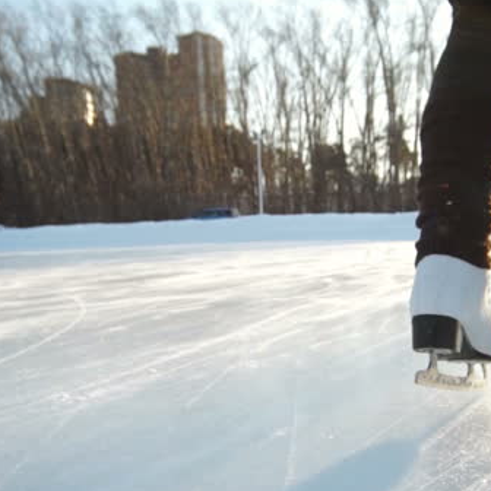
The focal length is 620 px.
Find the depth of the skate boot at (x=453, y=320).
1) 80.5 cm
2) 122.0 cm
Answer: 1)
